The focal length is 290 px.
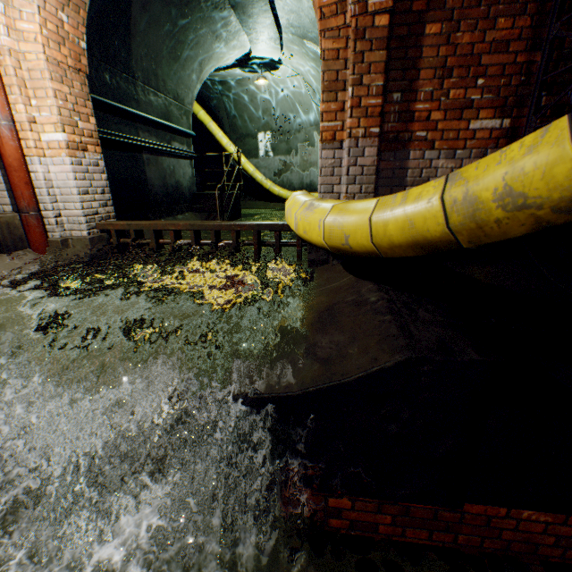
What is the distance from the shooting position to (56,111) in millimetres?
3484

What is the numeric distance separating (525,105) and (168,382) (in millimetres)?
4221

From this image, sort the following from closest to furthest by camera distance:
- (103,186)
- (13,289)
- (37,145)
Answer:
(13,289) < (37,145) < (103,186)

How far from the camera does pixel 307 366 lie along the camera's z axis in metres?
1.68

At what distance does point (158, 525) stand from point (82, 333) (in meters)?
1.82

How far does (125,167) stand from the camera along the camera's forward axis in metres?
5.71

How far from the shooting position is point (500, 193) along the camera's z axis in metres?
1.19

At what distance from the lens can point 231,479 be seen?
1.79 m

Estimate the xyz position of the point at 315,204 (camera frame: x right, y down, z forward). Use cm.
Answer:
(25, -69, 240)

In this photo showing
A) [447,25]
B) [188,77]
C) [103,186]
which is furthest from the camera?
[188,77]

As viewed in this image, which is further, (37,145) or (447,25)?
(37,145)

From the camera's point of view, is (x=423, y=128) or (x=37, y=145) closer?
(x=423, y=128)

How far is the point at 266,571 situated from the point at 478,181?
301 cm

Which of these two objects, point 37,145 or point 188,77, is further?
point 188,77

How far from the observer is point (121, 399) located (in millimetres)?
2152

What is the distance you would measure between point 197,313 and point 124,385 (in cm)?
96

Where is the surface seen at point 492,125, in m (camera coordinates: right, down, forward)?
(2.11, -1.64, 2.93)

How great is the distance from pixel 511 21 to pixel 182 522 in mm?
5029

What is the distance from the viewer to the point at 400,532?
74.2 inches

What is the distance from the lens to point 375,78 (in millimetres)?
2836

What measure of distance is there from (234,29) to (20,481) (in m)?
9.21

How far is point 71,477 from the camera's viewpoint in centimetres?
245

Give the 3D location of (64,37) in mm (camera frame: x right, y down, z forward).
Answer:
(-2701, -3028, 3492)
